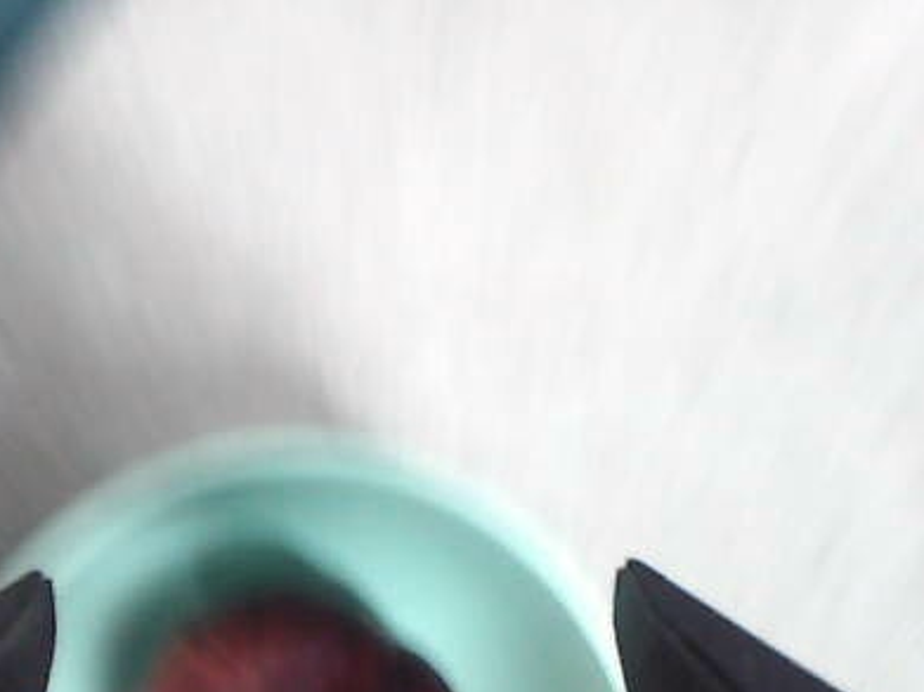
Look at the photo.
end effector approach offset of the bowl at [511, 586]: 69 mm
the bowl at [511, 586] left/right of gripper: right
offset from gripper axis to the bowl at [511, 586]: right: 32 mm, down: 44 mm
